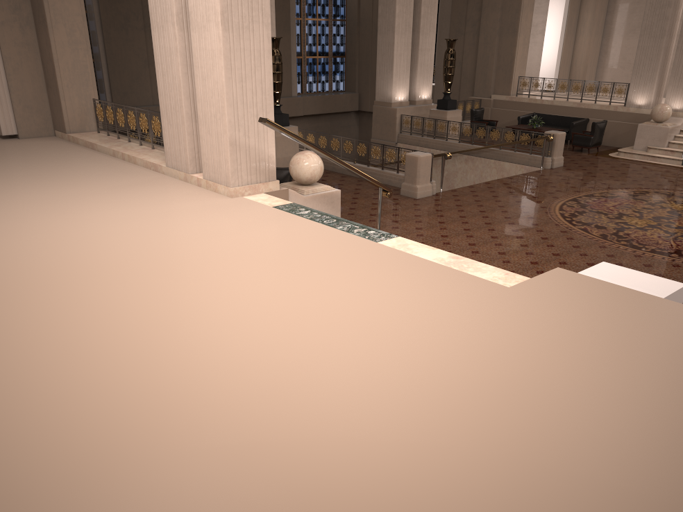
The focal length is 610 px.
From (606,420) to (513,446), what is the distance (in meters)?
0.62

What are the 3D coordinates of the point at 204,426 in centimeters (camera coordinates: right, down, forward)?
(-73, 90, 316)

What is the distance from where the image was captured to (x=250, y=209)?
24.0 ft

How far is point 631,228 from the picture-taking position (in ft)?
33.7

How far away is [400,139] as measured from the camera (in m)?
18.3

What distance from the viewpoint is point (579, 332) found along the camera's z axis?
4278 millimetres

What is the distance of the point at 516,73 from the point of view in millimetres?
20767

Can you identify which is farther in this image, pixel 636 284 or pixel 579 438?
pixel 636 284

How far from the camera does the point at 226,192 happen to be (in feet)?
26.0

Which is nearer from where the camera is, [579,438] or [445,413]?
[579,438]

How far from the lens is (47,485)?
8.87 feet

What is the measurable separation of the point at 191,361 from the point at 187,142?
17.1 ft

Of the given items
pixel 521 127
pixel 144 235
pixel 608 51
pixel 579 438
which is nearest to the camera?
pixel 579 438

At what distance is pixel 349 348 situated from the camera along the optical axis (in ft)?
13.2

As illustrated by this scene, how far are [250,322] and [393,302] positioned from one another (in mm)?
1140

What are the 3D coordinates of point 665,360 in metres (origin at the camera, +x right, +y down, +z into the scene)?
(2.10, 0.67, 3.90)

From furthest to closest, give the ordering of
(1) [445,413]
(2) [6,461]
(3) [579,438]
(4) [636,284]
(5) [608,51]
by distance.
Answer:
(5) [608,51] > (4) [636,284] > (1) [445,413] > (3) [579,438] > (2) [6,461]

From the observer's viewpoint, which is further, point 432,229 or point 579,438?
point 432,229

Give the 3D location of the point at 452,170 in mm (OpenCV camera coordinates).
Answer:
(3034, -2325, 17094)

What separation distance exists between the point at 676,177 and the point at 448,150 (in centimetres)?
563

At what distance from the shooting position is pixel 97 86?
19.9 m

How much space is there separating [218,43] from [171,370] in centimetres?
480

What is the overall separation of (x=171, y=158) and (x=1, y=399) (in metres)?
5.92
